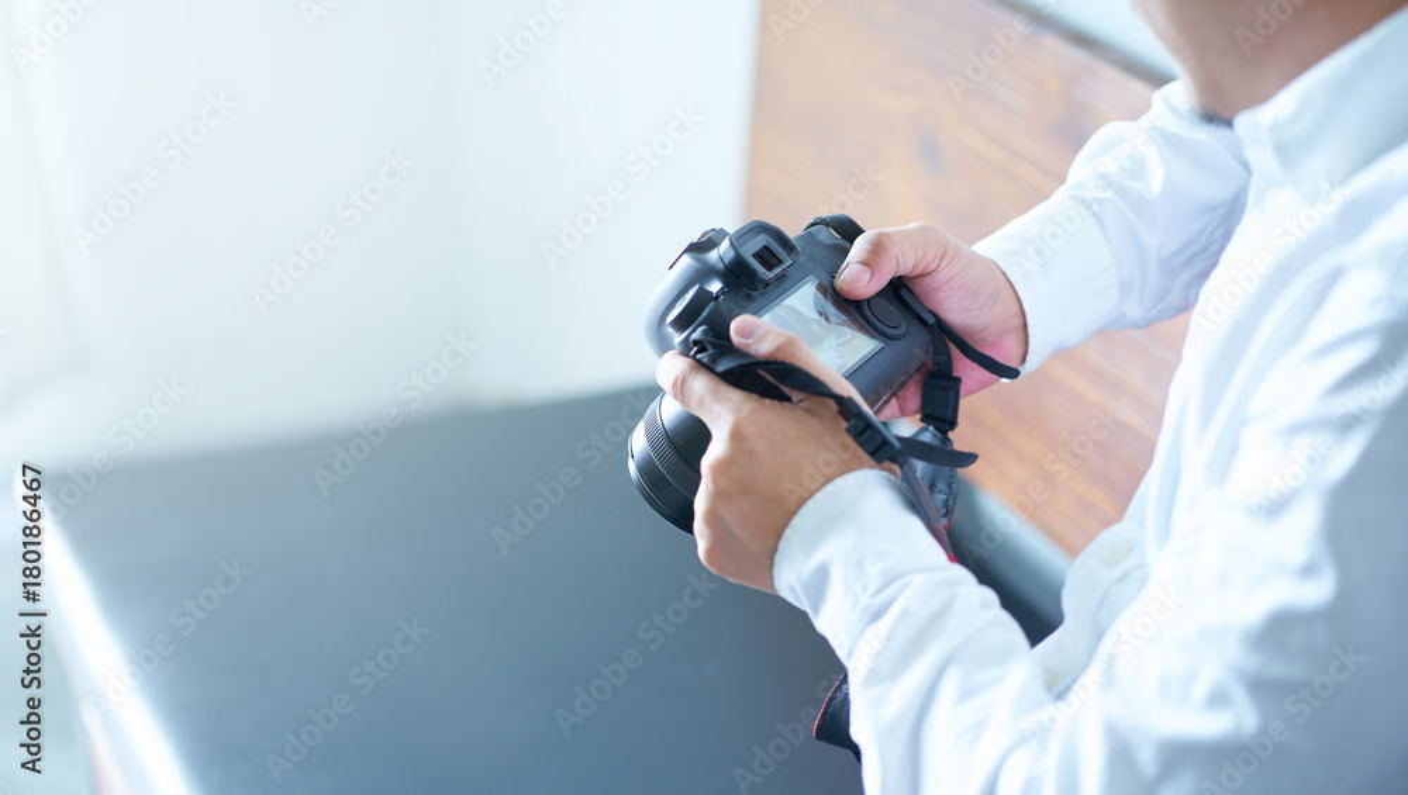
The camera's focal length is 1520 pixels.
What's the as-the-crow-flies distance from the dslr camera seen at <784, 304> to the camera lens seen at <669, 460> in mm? 96
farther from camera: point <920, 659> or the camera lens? camera lens
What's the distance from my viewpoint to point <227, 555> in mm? 904
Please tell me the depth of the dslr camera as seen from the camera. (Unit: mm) 756
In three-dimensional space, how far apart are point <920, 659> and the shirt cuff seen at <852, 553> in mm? 53
